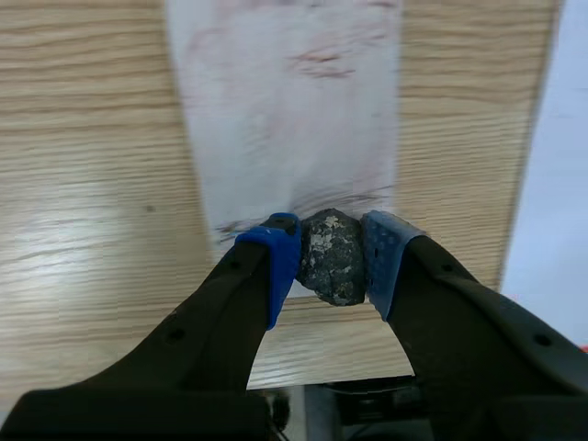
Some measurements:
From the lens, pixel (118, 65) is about 0.103 m away.
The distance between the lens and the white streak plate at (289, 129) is 0.106 m.
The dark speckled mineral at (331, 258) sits 0.124 m from the camera.
